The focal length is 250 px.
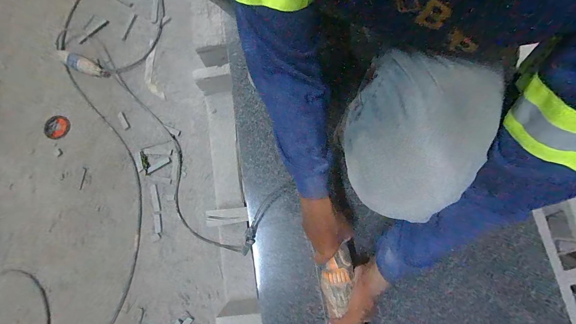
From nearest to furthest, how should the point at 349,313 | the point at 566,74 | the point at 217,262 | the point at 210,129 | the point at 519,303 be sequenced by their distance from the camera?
the point at 566,74 < the point at 349,313 < the point at 519,303 < the point at 217,262 < the point at 210,129

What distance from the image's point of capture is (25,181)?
0.771 meters

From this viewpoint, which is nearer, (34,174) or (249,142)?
(249,142)

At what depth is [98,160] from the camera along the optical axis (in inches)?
31.55

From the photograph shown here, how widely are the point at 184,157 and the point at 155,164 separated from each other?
3.59 inches

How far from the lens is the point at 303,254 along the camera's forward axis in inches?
22.59

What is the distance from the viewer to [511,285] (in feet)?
1.766

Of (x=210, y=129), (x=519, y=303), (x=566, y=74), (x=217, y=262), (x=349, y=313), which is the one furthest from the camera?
(x=210, y=129)

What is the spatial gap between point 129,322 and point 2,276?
0.382m

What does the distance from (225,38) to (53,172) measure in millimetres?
689

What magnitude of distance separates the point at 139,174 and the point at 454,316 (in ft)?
2.969

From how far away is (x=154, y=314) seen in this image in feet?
2.288

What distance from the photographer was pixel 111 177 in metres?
0.778

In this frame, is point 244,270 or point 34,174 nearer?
point 244,270

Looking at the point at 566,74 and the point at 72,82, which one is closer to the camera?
the point at 566,74

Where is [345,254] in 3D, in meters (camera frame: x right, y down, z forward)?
(0.110, 0.178, 0.476)

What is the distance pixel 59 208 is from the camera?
0.749 meters

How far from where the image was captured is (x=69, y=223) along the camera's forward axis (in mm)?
733

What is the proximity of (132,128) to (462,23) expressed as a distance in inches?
35.06

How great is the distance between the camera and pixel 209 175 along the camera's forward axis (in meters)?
0.772

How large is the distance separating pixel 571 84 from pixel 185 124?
83.8 cm

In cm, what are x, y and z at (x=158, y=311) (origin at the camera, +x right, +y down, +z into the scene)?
(-36.5, 42.1, 69.9)

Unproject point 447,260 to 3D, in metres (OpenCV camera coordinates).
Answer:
(0.355, 0.218, 0.551)
